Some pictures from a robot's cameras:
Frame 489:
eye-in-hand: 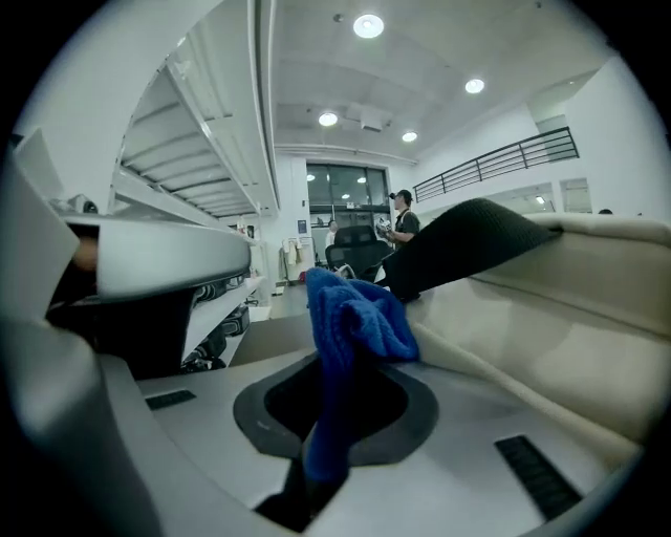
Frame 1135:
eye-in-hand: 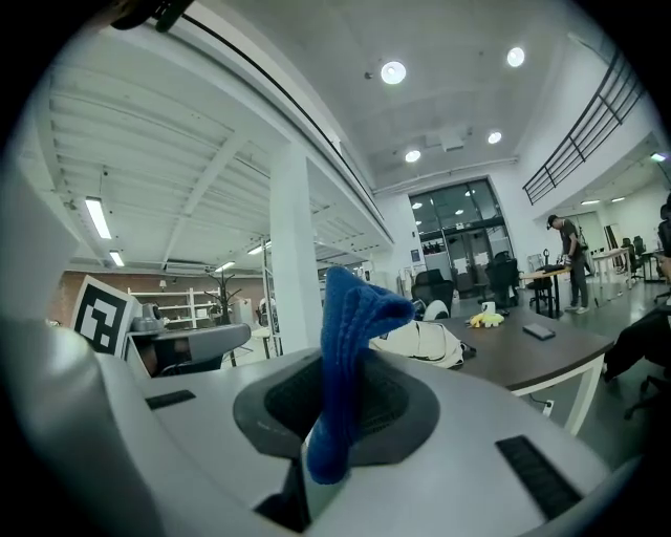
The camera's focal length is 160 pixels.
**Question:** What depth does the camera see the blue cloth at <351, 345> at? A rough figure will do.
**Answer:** about 0.1 meters

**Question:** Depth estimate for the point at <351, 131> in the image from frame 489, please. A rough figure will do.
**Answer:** about 4.5 meters

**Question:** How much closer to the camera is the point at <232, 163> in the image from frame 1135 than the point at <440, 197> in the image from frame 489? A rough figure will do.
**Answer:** 3.6 meters

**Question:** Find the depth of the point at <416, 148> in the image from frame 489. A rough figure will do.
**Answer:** about 5.2 meters

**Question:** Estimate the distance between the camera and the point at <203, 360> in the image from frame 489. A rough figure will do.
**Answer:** about 0.7 meters

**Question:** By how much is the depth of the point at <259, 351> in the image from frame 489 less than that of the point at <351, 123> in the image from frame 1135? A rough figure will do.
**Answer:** 3.4 meters

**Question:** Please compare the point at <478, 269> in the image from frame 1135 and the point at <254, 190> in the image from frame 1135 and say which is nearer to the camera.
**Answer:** the point at <254, 190> in the image from frame 1135

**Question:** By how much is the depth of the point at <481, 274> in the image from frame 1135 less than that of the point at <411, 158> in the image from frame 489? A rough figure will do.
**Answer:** 1.3 meters

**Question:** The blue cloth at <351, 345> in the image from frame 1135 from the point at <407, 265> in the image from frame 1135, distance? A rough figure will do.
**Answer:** about 6.0 meters

